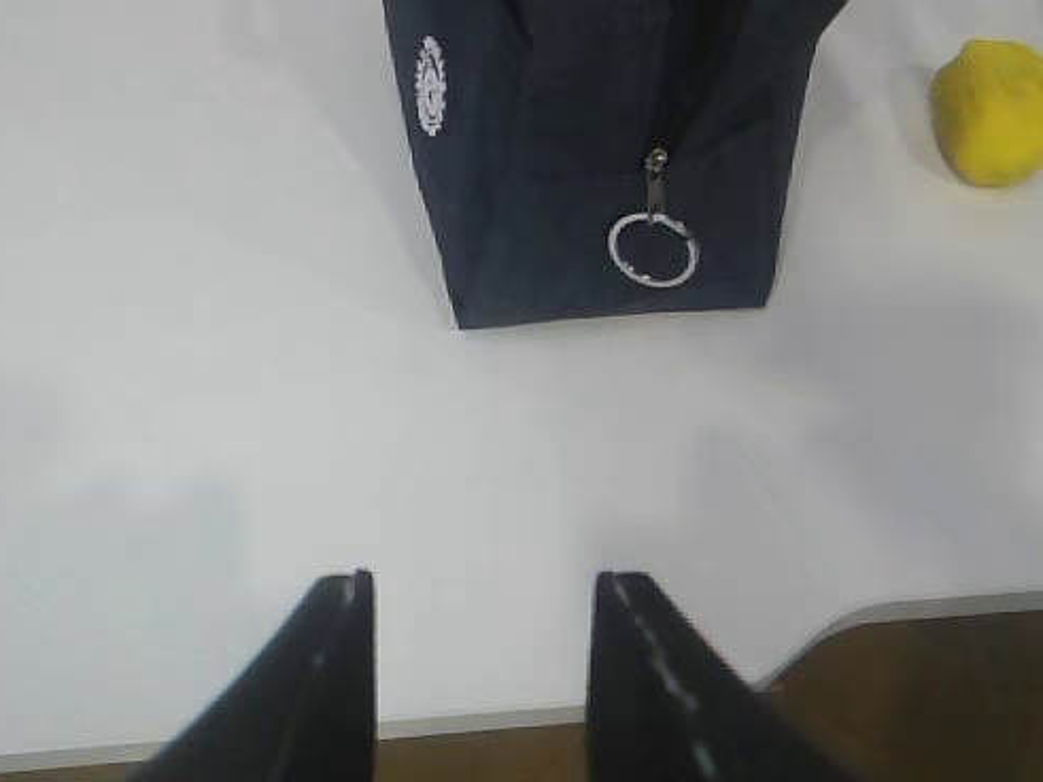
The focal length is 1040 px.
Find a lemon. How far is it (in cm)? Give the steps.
Location: (997, 98)
Edges: (998, 41), (998, 185)
Size in the image = 185 − 41 = 144 px
Real size ≈ 6.2 cm
Distance = focal length × real size ÷ size in the image = 1040 × 6.2 ÷ 144 = 44.8 cm
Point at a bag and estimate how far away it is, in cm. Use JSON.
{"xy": [604, 56], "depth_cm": 30.9}
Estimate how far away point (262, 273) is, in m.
0.426
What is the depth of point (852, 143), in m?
0.463
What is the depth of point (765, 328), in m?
0.407
